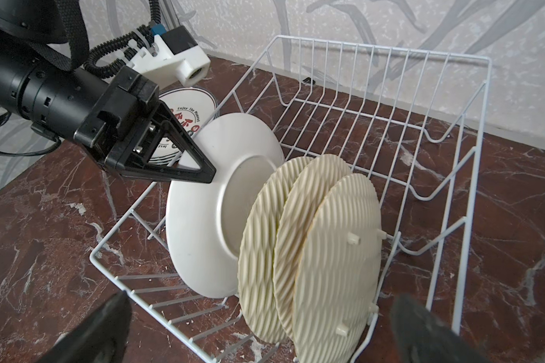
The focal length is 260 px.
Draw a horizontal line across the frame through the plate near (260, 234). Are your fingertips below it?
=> Yep.
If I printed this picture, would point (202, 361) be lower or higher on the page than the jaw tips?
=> In the picture, point (202, 361) appears lower than the jaw tips.
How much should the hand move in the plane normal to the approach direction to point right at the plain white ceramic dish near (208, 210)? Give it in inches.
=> Move the gripper 2.0 in left and 2.8 in down.
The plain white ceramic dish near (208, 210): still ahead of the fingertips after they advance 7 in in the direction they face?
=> Nope.
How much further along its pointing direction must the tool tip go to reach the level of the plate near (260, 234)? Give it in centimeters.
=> Looks like 11.0 cm.
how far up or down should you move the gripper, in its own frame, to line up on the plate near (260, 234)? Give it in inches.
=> The gripper's vertical error to the plate near (260, 234), expressed in its own frame, is 2.7 in down.
